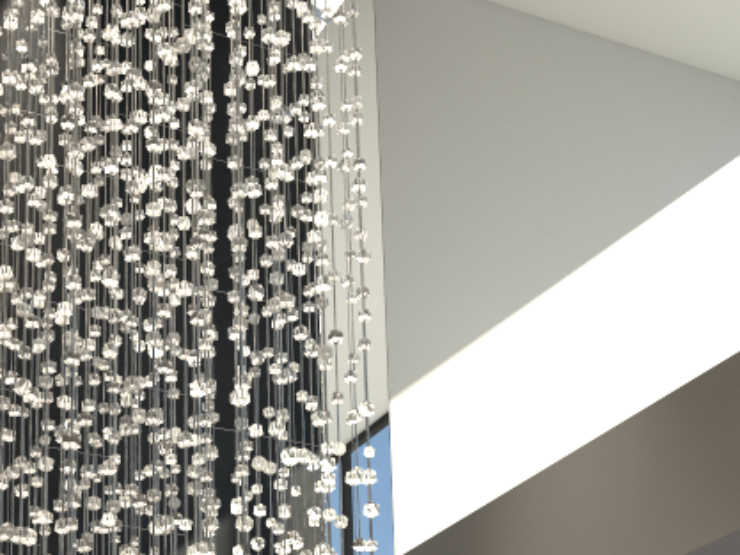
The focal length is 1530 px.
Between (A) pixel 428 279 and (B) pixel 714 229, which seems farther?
(B) pixel 714 229

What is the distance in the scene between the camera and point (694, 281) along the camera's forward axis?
7342mm

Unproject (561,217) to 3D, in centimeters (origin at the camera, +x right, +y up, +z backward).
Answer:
(81, 22, -710)

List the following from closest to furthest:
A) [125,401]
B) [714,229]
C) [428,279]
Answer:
[125,401]
[428,279]
[714,229]

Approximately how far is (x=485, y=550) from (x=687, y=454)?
100 centimetres

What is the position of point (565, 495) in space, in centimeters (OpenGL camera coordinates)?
(63, -69, -504)

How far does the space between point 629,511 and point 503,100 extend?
112 inches

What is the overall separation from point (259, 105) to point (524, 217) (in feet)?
4.12

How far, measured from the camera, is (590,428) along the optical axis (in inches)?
262

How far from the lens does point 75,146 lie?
4007 millimetres

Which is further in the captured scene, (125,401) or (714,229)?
(714,229)

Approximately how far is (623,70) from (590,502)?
320 cm

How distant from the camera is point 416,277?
654 centimetres

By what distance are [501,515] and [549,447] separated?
1213mm

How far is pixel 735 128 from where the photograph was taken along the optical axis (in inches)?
311

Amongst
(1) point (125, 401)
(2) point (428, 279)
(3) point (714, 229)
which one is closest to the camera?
(1) point (125, 401)

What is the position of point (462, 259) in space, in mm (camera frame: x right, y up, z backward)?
(373, 54, -6704)

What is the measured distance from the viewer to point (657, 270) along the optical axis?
7252mm

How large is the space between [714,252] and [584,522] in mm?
2828

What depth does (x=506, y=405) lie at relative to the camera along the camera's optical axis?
6.48 metres

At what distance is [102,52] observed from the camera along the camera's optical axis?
5.33 metres

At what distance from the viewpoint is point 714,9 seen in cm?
761
